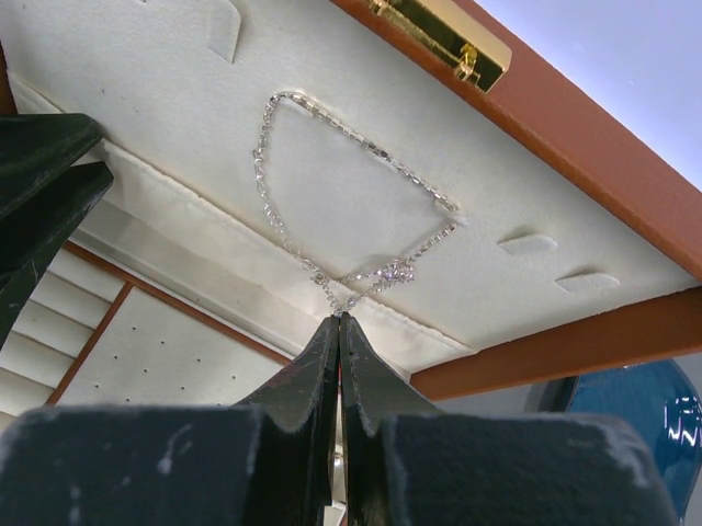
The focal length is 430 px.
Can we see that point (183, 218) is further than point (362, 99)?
Yes

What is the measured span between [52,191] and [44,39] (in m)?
0.052

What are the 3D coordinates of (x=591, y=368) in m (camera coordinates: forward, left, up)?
(0.145, -0.082, -0.035)

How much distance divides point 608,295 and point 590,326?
0.023 m

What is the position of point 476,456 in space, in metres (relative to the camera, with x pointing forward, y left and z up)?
(0.032, -0.009, -0.014)

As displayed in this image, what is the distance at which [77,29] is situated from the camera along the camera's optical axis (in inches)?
4.48

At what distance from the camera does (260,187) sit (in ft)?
0.469

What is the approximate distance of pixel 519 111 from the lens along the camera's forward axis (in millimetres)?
78

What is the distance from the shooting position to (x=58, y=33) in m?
0.118

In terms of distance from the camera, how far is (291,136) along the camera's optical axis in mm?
117

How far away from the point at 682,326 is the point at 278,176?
12.6 cm

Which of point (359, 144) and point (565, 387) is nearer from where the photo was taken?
point (359, 144)

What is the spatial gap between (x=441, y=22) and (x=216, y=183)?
4.12 inches

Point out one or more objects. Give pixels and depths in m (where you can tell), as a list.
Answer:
- box lid [614,143]: 0.088 m
- necklace [274,208]

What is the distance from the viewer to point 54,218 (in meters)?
0.146

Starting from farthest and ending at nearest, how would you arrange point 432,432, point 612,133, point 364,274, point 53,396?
point 53,396 > point 364,274 > point 612,133 > point 432,432

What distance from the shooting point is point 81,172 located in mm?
163

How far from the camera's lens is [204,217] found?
17.6cm
